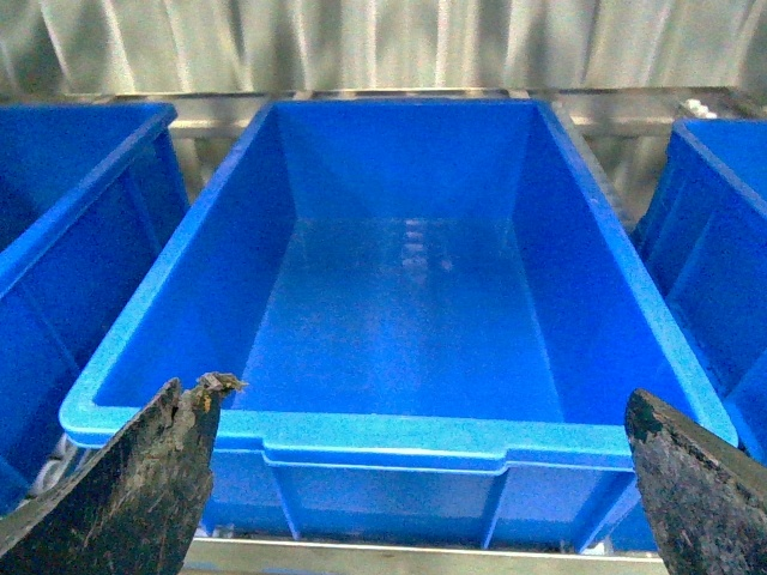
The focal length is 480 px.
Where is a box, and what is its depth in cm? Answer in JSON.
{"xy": [396, 433], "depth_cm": 24.0}
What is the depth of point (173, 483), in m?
0.082
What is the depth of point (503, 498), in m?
0.298
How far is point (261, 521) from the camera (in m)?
0.343
